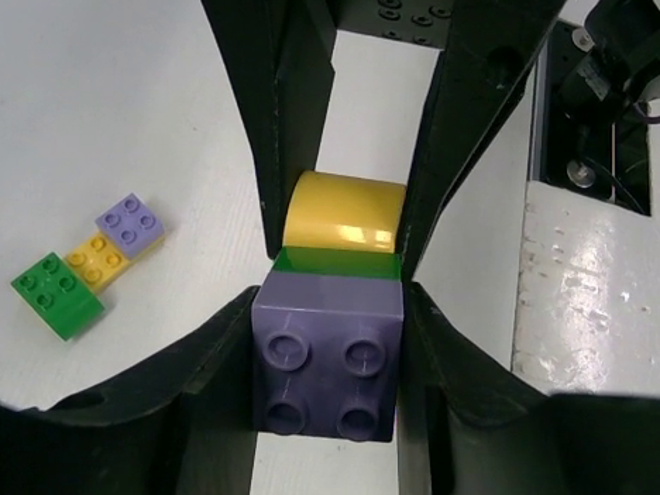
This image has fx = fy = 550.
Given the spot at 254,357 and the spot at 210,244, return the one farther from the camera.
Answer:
the spot at 210,244
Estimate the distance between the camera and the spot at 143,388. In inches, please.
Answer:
roughly 3.2 inches
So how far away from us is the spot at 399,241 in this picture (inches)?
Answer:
roughly 6.0 inches
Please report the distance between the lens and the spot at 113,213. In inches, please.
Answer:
roughly 14.6 inches
